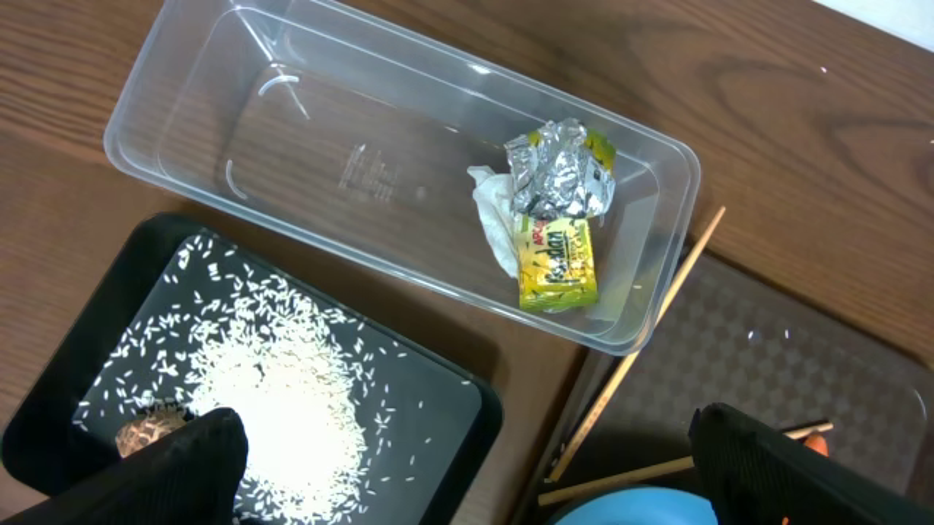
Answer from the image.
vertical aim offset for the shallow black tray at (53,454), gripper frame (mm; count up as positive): -179
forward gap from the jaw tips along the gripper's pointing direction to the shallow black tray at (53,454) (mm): 153
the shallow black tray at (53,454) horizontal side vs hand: left
